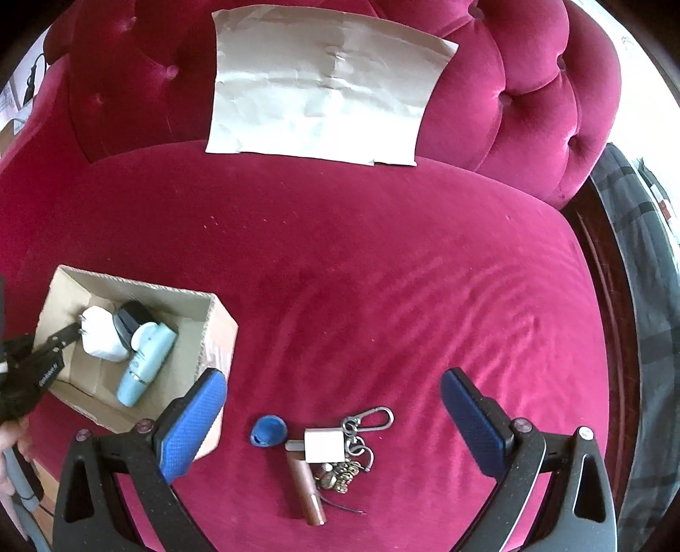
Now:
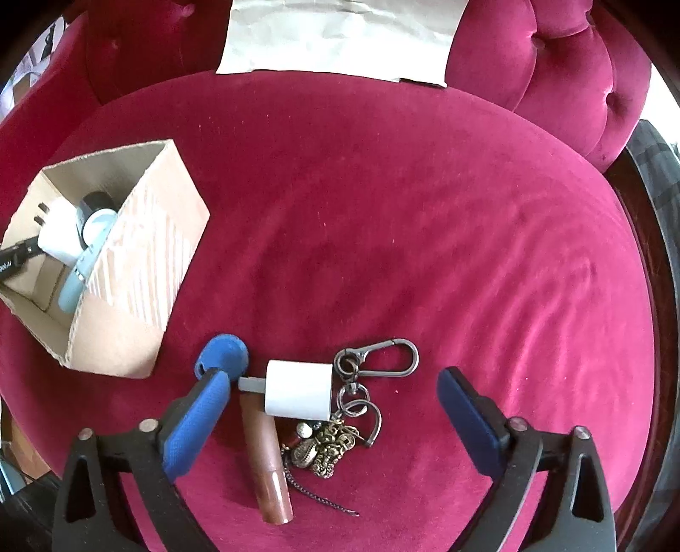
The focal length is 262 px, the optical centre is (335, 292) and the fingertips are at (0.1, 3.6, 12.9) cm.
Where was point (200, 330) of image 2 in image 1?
[247, 413]
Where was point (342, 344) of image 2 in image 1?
[344, 414]
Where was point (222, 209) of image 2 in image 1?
[246, 320]
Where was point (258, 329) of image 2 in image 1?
[289, 409]
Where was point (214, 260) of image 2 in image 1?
[248, 363]
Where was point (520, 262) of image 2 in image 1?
[468, 336]
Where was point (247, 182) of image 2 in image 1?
[261, 293]
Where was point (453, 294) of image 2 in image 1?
[415, 370]
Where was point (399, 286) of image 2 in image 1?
[378, 372]
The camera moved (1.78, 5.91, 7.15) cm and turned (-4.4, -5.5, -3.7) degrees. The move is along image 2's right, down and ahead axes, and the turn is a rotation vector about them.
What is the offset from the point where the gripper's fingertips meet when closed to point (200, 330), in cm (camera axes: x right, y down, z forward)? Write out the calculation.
Match in image 1: (247, 413)
Lens distortion: noticeable, but triangulation still works here
Corrected for the turn = (247, 413) rotated by (4.4, 5.5, 3.7) degrees = (270, 382)
Parallax in x = 270 - 200 = 70 px
Pixels from centre = 270 - 335 = -65 px
Depth = (focal length · move right - pixels from centre · move ahead) / parallax = (262 · 1.78 - (-65) · 7.15) / 70 = (466.36 - (-464.75)) / 70 = 931.11 / 70 = 13.3 cm
Right of the camera ≈ -7.7 cm
Down from the camera ≈ 2.2 cm
Offset = (right, down, depth) - fingertips = (-7.7, 2.2, 13.3) - (0.1, 3.6, 12.9) = (-7.8, -1.4, 0.4) cm
If I closed now, would that point be between the fingertips? no
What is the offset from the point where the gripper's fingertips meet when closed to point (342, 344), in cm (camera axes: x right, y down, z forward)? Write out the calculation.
Match in image 1: (344, 414)
Lens distortion: too large to triangulate
Depth by eye ≈ 13.7 cm
Right of the camera = (x - centre x) · depth / focal length = (342 - 335) · 13.7 / 262 = 0.4 cm
Down from the camera = (y - centre y) · depth / focal length = (344 - 292) · 13.7 / 262 = 2.7 cm
Offset = (right, down, depth) - fingertips = (0.4, 2.7, 13.7) - (0.1, 3.6, 12.9) = (0.3, -0.9, 0.8) cm
If I closed now, would that point be between the fingertips? maybe
